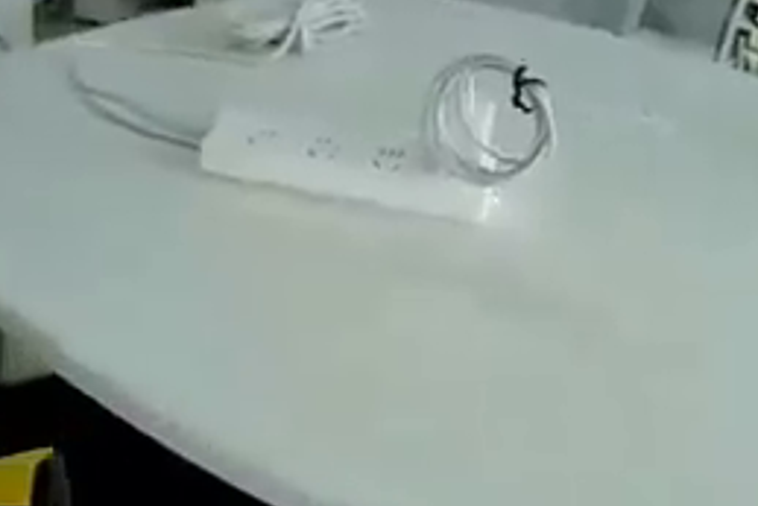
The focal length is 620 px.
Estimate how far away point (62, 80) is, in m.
0.559
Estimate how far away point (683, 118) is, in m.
0.708
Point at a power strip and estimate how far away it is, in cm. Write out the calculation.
Position in the image: (282, 150)
Edges: (205, 137), (493, 191)
Size in pixels = √((493 - 205)² + (191 - 137)²) = 293 px
Physical size ≈ 20.1 cm
Depth = focal length · physical size / size in pixels = 620 · 20.1 / 293 = 42.5 cm
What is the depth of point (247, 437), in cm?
22.7
